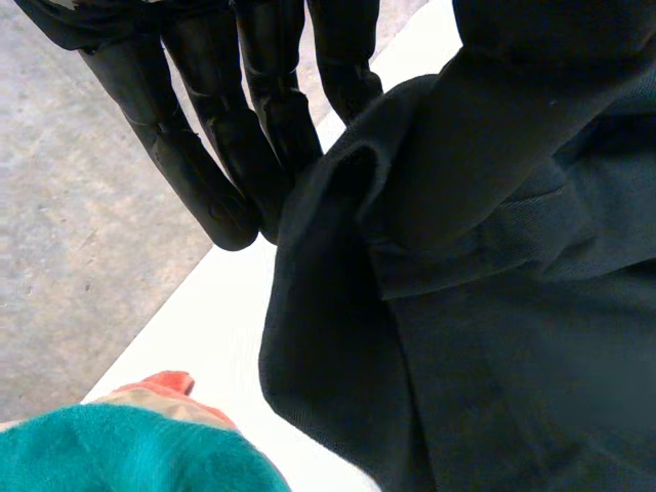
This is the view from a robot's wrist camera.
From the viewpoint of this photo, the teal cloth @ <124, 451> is 23.9 cm away.
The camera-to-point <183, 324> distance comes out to 54.2 cm.
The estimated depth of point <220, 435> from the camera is 26.0 cm.
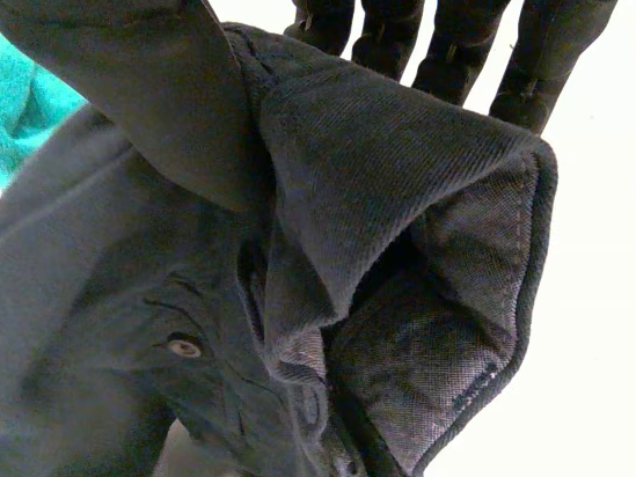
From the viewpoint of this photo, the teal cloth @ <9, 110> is 50.7 cm away.
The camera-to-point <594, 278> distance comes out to 63.2 cm.
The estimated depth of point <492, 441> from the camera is 55.4 cm.
